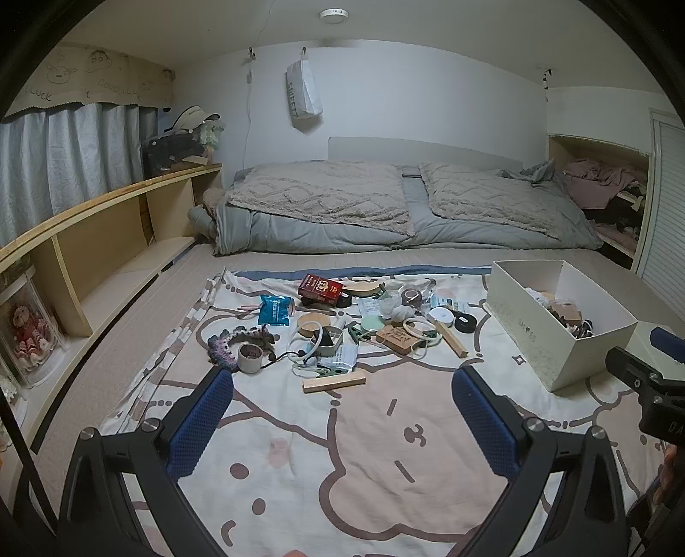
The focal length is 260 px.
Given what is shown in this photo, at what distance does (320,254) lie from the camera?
89.7 cm

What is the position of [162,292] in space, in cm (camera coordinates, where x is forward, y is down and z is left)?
(62.6, -0.3, 50.3)

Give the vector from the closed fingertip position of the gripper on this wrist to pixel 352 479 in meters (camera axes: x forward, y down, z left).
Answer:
(0.121, 0.181, -0.015)

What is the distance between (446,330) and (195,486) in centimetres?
49.2

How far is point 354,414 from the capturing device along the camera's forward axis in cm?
34.1

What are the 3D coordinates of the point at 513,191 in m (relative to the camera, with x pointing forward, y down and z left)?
(0.988, -0.486, -0.830)

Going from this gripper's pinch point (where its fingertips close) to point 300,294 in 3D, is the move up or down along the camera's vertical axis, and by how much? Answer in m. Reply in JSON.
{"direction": "up", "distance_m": 0.032}

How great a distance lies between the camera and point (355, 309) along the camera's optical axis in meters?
0.588

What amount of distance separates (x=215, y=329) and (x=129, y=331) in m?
0.244

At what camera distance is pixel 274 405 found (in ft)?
1.162

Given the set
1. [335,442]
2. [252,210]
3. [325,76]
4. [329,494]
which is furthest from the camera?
[325,76]

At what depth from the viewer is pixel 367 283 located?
2.087 ft

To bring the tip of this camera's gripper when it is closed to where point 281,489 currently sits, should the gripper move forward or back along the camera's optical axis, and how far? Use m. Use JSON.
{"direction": "forward", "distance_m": 0.105}

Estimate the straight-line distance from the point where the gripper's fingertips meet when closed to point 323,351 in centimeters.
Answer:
32.4

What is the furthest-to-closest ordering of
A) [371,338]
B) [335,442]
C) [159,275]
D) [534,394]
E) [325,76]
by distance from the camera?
[325,76] → [159,275] → [371,338] → [534,394] → [335,442]

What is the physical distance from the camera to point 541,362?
35.6 cm

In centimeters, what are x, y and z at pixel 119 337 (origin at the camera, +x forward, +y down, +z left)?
(44.7, 10.3, 51.5)

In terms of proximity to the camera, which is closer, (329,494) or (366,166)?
(329,494)

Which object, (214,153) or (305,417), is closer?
(305,417)

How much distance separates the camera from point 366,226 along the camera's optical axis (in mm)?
921

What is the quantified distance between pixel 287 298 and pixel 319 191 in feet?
1.822

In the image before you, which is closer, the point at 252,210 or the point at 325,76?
the point at 252,210

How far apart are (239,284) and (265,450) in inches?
16.84

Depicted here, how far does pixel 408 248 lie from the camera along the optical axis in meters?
0.955

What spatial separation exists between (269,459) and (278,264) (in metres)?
0.632

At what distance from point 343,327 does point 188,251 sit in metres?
0.754

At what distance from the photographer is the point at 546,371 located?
341 mm
